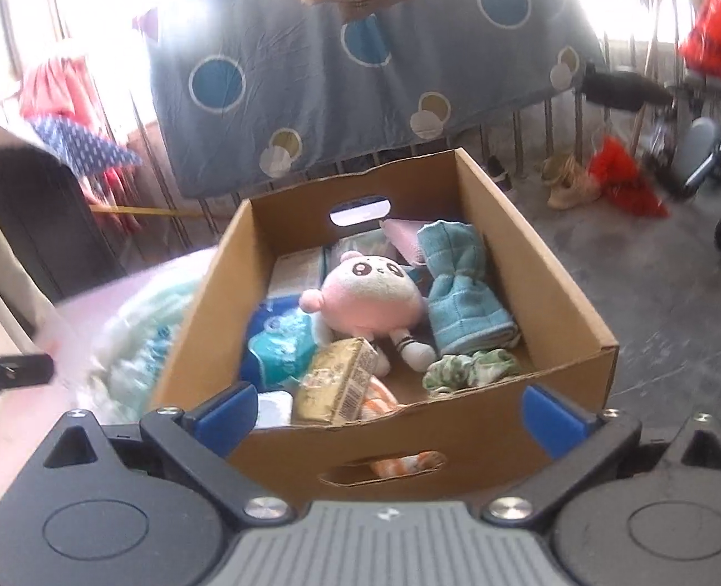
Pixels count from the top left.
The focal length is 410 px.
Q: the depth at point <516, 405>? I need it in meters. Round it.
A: 0.21
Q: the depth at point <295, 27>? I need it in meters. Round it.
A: 1.24
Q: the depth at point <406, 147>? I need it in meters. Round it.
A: 1.57
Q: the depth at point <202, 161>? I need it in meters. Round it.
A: 1.49
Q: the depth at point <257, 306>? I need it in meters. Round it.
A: 0.47
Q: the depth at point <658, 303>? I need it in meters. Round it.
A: 0.89
